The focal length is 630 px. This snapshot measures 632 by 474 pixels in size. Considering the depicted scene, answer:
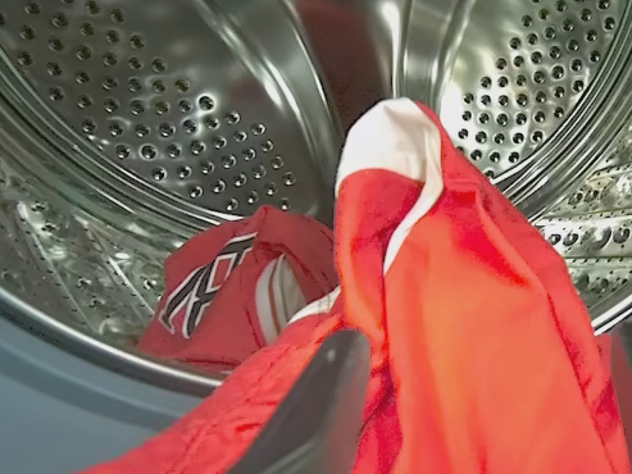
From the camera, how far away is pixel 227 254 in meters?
0.38

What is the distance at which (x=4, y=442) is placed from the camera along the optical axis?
7.02 inches

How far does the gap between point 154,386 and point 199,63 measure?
0.26 meters

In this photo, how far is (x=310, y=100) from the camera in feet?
1.48

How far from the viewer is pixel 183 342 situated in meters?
0.34

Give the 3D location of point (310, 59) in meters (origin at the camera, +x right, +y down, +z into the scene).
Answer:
(-0.003, -0.119, 0.437)

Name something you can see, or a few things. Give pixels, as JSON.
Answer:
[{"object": "drum", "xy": [112, 82]}]

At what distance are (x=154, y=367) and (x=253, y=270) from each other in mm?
115

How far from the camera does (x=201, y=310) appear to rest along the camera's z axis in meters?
0.35

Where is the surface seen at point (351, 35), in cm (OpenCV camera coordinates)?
(2.3, -13.4, 42.8)

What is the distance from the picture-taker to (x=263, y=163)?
473 millimetres

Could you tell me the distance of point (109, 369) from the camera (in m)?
0.23

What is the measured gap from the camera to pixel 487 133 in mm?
474
